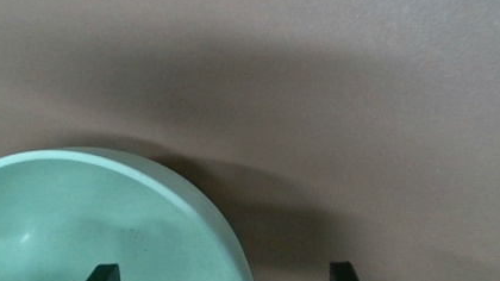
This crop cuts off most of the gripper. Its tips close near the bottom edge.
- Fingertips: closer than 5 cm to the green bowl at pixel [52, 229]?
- Nope.
